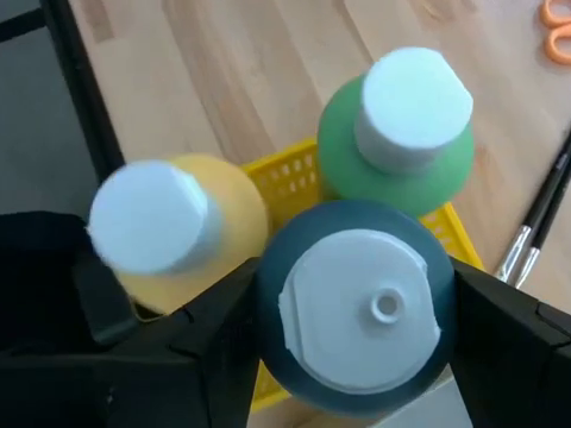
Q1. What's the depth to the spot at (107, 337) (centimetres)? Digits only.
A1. 20.1

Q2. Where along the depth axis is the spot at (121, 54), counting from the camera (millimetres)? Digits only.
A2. 291

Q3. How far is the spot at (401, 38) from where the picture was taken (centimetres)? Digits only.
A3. 27.0

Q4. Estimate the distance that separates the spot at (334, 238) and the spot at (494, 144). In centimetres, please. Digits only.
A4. 22.6

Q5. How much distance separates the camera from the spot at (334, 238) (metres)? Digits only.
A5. 0.075

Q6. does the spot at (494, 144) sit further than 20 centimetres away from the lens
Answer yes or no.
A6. Yes

